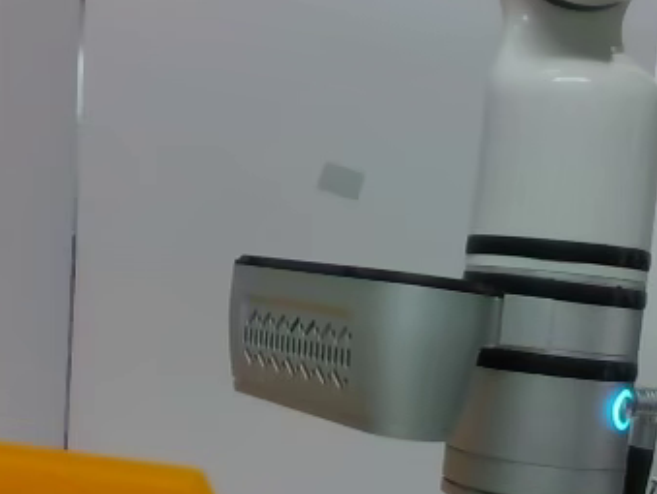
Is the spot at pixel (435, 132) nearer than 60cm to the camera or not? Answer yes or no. No.
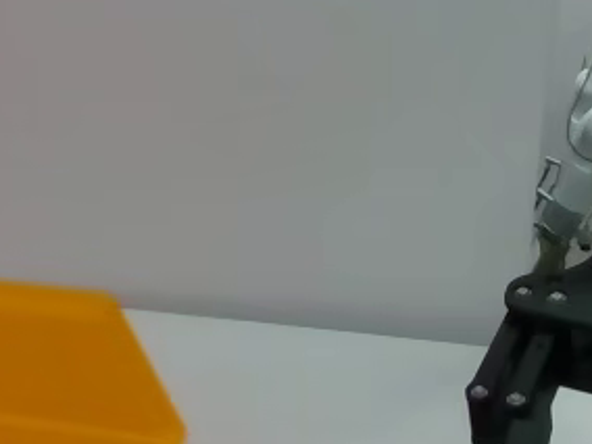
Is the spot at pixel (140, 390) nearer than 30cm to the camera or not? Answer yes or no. No.
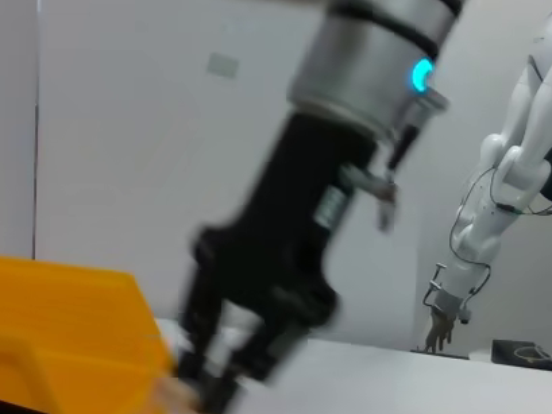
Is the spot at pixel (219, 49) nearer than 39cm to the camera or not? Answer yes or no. No.
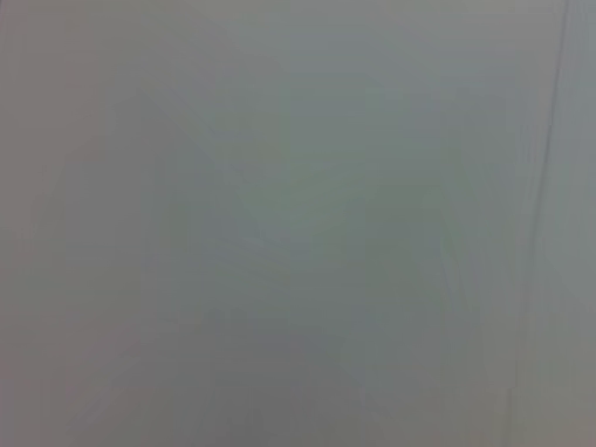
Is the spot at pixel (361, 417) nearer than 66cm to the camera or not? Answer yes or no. Yes.
